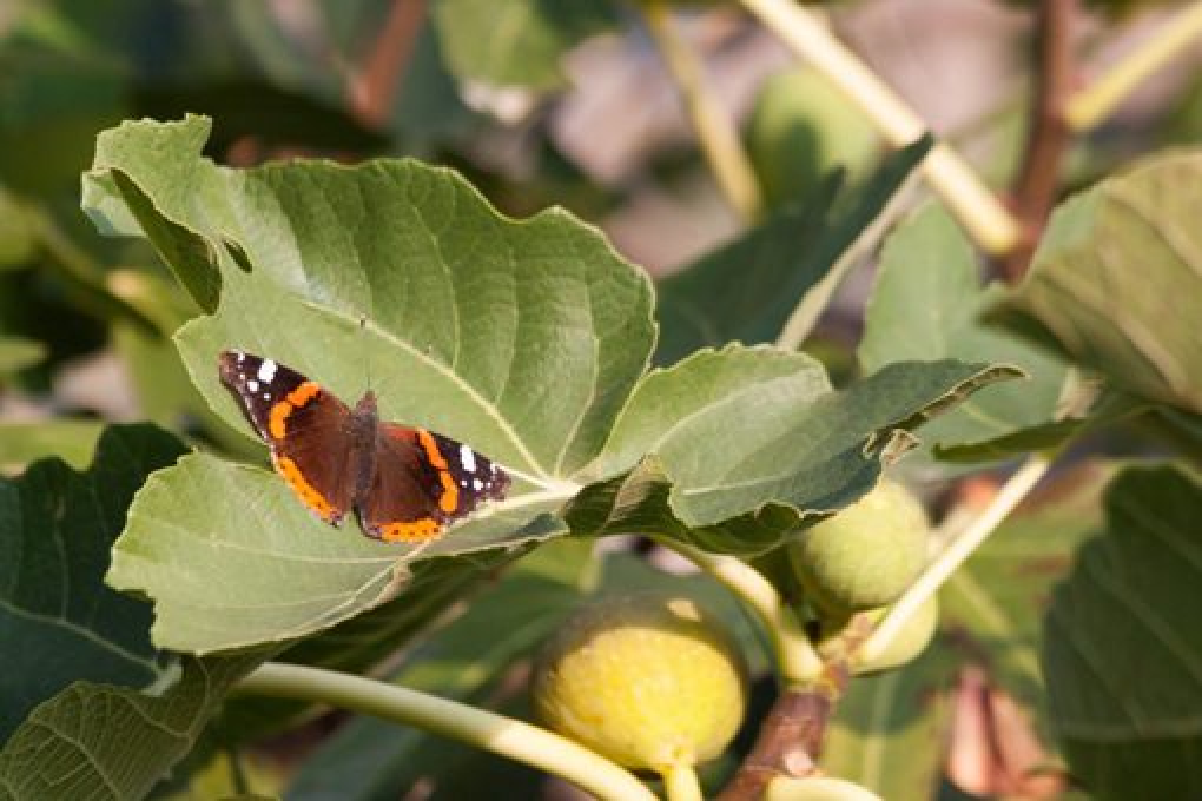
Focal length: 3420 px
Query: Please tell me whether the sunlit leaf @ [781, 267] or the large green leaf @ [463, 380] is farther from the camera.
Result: The sunlit leaf.
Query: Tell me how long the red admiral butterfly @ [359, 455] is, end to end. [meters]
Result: ~0.053 m.
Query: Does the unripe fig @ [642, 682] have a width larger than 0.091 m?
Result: No.
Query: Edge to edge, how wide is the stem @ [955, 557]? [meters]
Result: ~0.004 m.
